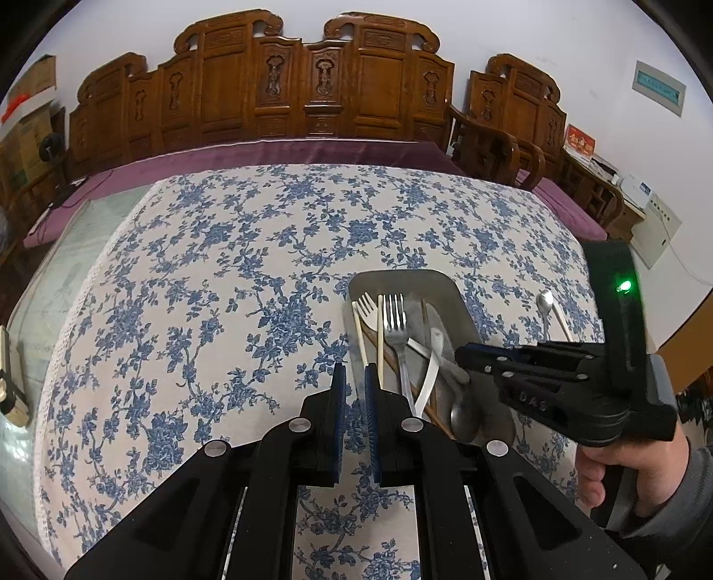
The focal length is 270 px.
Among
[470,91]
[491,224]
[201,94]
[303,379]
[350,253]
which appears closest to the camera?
[303,379]

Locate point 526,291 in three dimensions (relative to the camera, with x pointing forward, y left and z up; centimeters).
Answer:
(37.9, -27.3, 2.0)

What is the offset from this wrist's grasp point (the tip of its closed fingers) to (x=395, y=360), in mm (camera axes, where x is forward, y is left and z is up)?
(150, -42, -24)

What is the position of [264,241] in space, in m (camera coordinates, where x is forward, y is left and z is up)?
(0.381, 0.136, 0.091)

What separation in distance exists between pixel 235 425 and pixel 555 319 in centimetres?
45.4

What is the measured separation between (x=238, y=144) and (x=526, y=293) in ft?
3.775

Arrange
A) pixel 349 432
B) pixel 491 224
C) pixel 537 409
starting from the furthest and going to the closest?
1. pixel 491 224
2. pixel 349 432
3. pixel 537 409

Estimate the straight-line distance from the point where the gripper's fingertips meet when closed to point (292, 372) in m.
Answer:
0.149

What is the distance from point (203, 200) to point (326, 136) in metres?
0.825

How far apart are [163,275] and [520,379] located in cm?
42.3

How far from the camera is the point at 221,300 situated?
0.306 m

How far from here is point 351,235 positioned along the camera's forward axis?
1.339ft

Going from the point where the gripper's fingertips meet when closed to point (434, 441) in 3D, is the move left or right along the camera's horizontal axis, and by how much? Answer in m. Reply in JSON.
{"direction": "right", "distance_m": 0.023}

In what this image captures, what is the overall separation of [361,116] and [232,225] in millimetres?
954

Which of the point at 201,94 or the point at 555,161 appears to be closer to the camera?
the point at 201,94

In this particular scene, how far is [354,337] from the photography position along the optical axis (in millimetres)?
295

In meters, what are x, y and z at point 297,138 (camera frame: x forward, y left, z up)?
(1.020, 0.253, 0.718)

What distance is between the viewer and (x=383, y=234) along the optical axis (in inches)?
16.55

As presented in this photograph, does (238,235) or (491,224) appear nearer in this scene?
(238,235)

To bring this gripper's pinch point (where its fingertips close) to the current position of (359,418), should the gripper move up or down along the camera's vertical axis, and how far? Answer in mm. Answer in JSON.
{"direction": "down", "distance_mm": 72}

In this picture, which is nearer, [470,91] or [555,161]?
[470,91]

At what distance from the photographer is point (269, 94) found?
88.9 centimetres

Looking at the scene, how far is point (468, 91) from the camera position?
972 mm

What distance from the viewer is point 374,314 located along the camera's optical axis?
0.989 ft

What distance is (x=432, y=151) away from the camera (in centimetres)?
102.7

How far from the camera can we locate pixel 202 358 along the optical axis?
0.840 ft

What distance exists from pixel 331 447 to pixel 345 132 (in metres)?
1.259
